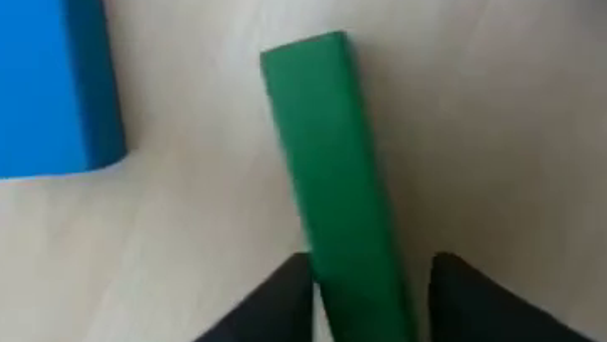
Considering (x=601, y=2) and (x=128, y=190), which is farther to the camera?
(x=128, y=190)

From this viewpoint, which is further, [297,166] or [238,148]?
[238,148]

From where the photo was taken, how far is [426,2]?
4.10 inches

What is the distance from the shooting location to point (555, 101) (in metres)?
0.104

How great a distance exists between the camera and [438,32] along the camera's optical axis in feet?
0.344

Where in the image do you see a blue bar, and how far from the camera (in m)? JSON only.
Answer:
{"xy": [12, 22], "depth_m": 0.100}

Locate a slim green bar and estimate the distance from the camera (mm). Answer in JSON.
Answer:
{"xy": [346, 235], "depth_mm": 95}

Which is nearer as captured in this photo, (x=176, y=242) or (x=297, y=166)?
(x=297, y=166)

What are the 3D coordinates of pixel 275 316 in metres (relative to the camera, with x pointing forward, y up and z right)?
(0.075, -0.020, -0.004)

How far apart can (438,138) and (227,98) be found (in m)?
0.044

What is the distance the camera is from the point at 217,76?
0.112 meters

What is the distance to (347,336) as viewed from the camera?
99mm

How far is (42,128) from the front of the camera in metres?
0.103

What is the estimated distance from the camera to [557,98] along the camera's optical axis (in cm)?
10.4

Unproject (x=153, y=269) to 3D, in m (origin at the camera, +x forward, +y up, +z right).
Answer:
(0.123, -0.022, -0.034)

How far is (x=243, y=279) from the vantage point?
12.0 centimetres

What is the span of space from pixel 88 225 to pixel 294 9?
0.066 m

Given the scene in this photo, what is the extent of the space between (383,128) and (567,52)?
0.037 m

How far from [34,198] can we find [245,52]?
0.196 feet
